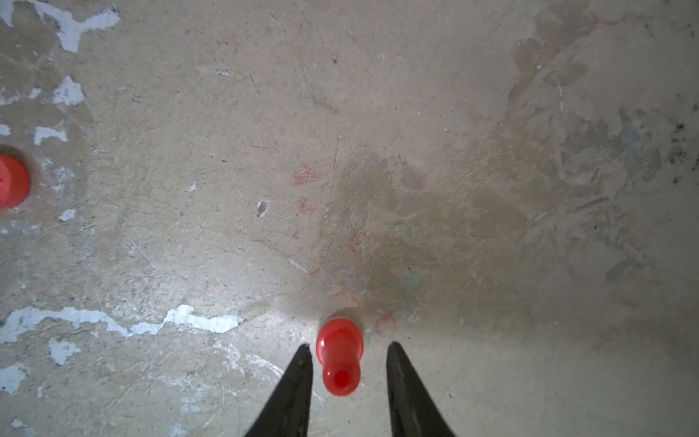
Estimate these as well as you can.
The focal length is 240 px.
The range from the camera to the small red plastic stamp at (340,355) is 0.11 metres.
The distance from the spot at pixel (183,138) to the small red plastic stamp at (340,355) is 0.13 metres.
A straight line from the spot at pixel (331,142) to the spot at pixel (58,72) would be 0.14 metres long.
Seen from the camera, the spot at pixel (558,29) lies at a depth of 0.15 metres.
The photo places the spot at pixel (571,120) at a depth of 0.15 metres.
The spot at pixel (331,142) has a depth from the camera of 0.14 metres.
